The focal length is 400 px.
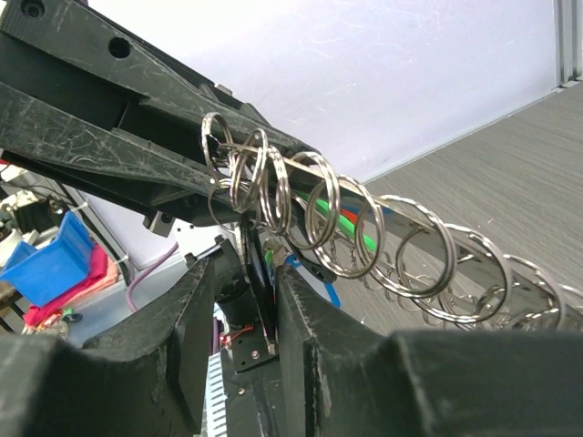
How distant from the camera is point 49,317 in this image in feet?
2.721

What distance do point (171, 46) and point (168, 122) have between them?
24.17 inches

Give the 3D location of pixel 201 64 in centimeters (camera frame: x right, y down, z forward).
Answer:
(-16.3, -27.9, 70.1)

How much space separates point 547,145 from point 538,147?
1.3cm

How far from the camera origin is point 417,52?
2.568 feet

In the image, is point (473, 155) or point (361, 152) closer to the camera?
point (473, 155)

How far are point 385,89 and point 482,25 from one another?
20.8cm

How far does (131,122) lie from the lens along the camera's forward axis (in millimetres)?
143

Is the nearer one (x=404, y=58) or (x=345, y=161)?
(x=404, y=58)

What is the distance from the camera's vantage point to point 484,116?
0.880m

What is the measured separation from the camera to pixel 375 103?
0.813 metres

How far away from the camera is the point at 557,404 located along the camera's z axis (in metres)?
0.033

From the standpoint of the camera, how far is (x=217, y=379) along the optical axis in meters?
0.530

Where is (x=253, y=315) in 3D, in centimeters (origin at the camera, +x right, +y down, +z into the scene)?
(-5.7, 14.3, 57.5)

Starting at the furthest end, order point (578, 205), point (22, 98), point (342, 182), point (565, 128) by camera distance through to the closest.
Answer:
point (565, 128) → point (578, 205) → point (22, 98) → point (342, 182)

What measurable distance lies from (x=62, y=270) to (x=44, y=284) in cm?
5.3

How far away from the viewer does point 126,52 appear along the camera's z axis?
13.3 centimetres

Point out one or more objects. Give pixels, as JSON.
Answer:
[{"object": "thin dark key", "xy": [258, 289]}]
